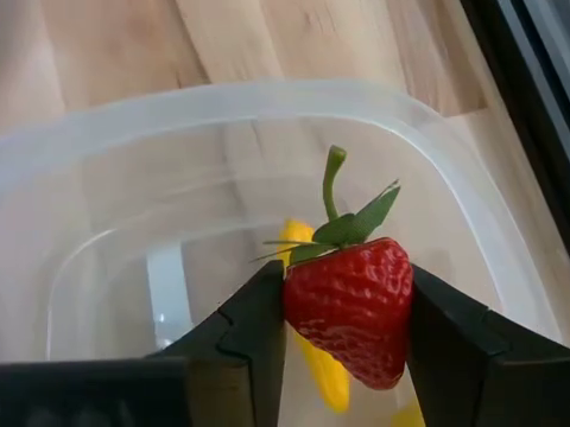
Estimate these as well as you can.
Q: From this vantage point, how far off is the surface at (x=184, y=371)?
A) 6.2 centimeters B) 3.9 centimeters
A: B
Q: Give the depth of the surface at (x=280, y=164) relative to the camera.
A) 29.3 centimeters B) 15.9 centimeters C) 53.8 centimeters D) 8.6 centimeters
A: B
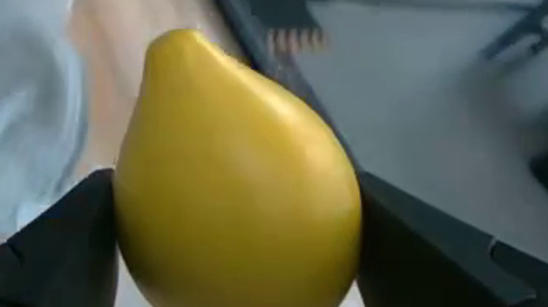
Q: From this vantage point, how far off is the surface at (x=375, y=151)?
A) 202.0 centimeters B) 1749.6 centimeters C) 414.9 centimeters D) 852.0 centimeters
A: A
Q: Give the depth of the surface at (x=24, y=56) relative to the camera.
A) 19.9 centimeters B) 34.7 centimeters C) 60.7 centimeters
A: B
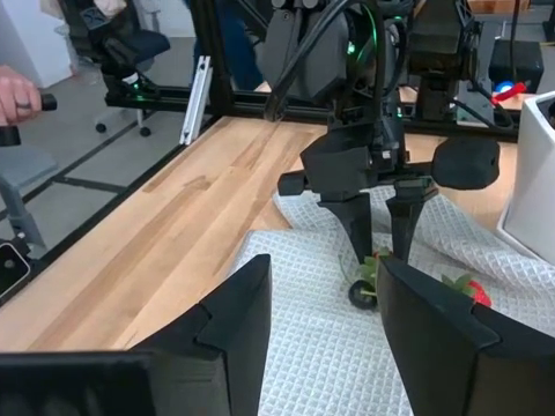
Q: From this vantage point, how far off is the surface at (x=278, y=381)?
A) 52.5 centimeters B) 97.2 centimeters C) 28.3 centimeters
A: C
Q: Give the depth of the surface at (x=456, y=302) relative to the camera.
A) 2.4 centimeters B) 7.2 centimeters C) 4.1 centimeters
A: B
